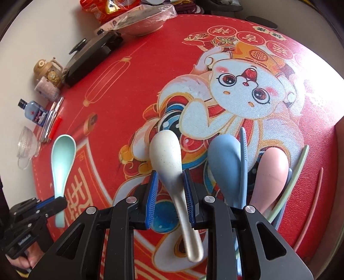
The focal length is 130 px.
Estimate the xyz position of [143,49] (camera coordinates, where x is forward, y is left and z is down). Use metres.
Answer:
(0.260, 0.065, -0.226)

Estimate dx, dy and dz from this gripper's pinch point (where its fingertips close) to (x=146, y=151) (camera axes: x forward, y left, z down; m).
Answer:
(0.029, 0.029, -0.026)

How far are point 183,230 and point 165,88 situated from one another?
0.597ft

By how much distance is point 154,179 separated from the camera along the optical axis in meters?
0.104

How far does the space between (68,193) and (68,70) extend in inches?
14.66

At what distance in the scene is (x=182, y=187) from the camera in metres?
0.120

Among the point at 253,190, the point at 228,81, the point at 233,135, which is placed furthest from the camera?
the point at 228,81

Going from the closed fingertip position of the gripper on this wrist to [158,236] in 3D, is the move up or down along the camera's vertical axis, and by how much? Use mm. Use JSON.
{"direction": "down", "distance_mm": 65}

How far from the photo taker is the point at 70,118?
0.838 feet

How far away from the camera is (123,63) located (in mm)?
259

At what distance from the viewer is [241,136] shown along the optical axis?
10.1 cm

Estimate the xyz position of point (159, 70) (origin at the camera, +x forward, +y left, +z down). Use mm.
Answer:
(207, 18, -126)

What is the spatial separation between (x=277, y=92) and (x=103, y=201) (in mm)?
285

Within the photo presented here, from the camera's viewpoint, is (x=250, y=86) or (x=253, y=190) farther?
(x=250, y=86)

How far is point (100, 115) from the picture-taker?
21.3 cm

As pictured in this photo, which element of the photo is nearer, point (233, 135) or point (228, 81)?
point (233, 135)

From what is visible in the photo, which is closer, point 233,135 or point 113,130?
point 233,135

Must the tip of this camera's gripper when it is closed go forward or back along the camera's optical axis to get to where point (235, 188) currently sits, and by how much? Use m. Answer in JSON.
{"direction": "back", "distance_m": 0.033}

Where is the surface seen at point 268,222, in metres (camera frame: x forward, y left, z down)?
(0.050, -0.056, 0.045)

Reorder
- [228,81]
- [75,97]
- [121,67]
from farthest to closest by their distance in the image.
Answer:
[75,97]
[121,67]
[228,81]

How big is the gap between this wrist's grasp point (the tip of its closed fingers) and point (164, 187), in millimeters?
14

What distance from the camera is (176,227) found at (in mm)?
117

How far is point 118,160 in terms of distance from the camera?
16.6 centimetres

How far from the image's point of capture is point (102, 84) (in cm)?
25.5

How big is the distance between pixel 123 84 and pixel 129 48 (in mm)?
169

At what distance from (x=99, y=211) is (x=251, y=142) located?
15.1 centimetres

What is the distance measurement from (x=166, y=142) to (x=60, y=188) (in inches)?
6.13
